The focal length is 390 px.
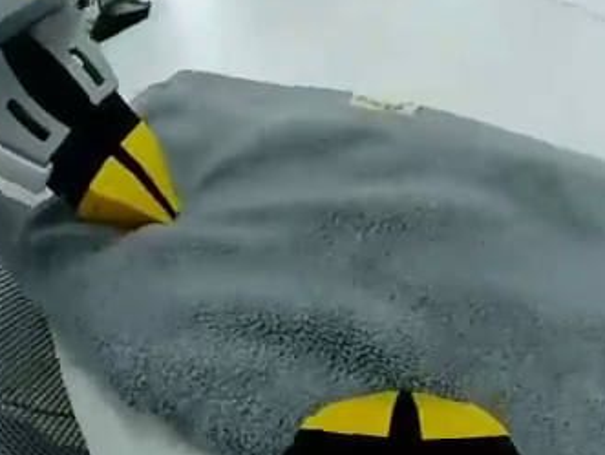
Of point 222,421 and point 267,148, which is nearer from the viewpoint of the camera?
point 222,421

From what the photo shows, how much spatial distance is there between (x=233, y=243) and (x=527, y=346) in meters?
0.121

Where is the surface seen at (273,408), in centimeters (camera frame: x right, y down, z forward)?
(-1.2, 6.0, 11.9)

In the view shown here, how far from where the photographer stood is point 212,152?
0.645 feet

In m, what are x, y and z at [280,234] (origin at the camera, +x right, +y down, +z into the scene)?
(-0.009, 0.003, 0.161)

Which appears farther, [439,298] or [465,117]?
[465,117]

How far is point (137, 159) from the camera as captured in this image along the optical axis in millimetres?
173

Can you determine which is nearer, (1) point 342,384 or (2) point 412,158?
(1) point 342,384

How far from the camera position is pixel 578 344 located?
105 millimetres

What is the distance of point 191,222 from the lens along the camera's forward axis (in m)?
0.173

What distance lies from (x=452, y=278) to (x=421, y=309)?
0.057ft

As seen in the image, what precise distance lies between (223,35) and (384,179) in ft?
0.874

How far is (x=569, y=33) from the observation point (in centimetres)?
26.4

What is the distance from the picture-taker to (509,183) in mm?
155

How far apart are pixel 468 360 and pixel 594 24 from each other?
39.6 centimetres

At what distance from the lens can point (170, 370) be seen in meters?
0.132

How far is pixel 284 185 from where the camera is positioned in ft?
0.574

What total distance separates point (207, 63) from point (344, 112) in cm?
17.0

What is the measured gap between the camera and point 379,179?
6.64 inches

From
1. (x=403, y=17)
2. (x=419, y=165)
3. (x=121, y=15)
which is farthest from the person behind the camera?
(x=121, y=15)

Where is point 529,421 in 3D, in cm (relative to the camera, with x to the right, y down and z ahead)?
(6.8, 6.4, 9.7)

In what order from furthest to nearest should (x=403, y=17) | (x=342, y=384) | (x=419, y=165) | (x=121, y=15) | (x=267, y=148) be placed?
(x=121, y=15)
(x=403, y=17)
(x=267, y=148)
(x=419, y=165)
(x=342, y=384)

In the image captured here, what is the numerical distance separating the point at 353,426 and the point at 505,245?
0.315 feet
